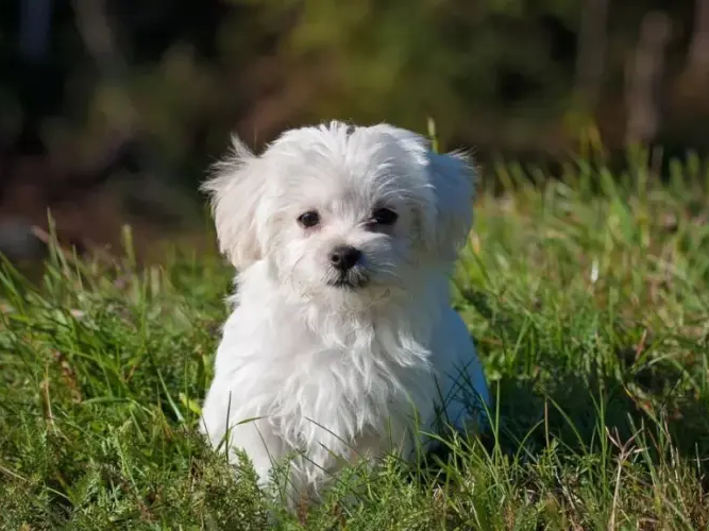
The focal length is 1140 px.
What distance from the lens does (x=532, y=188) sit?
6676 mm

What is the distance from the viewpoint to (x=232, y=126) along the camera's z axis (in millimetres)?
16226

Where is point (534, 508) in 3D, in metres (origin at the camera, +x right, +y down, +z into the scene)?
(0.51, 0.68, 3.20)

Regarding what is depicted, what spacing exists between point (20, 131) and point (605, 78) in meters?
8.54

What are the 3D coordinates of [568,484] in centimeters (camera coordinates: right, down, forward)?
(62, 64, 331)

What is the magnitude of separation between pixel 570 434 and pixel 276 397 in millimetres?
1030

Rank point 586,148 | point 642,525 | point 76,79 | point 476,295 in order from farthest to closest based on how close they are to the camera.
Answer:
point 76,79 > point 586,148 > point 476,295 > point 642,525

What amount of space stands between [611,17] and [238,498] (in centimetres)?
1621

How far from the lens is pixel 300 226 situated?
11.5ft

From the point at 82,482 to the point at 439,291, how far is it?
122 cm

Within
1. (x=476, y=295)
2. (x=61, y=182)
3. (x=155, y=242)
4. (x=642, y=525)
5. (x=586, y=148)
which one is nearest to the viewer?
(x=642, y=525)

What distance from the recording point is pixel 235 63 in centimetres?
1834

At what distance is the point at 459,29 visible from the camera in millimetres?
15708

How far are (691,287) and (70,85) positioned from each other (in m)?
13.8

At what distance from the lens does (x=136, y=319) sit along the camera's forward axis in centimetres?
445

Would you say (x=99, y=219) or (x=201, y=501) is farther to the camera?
(x=99, y=219)

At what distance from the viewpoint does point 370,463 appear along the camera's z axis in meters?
3.44

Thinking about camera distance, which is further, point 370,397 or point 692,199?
point 692,199

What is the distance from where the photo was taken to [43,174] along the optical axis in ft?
49.2

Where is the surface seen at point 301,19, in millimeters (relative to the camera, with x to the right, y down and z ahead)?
(-802, -3718, 17223)

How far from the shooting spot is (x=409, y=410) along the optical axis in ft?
11.2

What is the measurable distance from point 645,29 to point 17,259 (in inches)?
438

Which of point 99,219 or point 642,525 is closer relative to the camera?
point 642,525
